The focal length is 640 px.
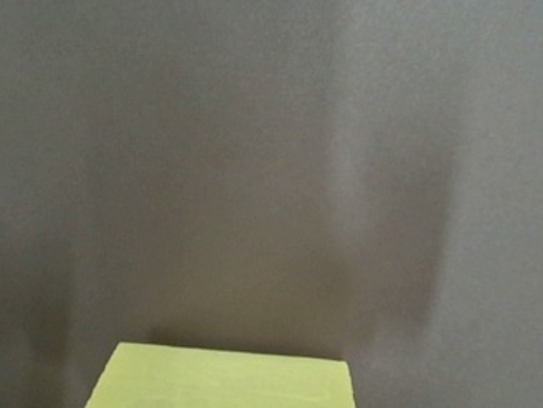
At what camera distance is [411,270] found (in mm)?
170

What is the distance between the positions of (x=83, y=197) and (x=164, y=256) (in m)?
0.026

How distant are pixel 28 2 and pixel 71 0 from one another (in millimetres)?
11

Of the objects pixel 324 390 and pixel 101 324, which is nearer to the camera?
pixel 324 390

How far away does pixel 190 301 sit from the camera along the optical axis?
6.81 inches

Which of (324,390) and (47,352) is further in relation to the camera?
(47,352)

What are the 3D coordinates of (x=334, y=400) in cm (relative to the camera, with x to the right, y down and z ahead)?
(1.4, 4.5, 14.4)

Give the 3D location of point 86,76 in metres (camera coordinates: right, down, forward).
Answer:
(-0.046, -0.031, 0.161)

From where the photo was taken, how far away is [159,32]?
159 millimetres

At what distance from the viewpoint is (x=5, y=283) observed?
17.3cm

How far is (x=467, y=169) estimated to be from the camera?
0.164 metres

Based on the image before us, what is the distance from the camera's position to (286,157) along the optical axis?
164mm

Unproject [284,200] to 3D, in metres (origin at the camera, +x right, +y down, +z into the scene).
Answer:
(0.003, -0.001, 0.167)

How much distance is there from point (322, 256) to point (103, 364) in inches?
2.73

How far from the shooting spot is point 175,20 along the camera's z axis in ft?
0.520

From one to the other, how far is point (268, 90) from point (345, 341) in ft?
0.230

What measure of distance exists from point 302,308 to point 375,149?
0.046m

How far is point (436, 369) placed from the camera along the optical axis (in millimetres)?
175

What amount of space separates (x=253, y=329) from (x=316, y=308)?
1.8 cm

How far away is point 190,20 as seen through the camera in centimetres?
15.8
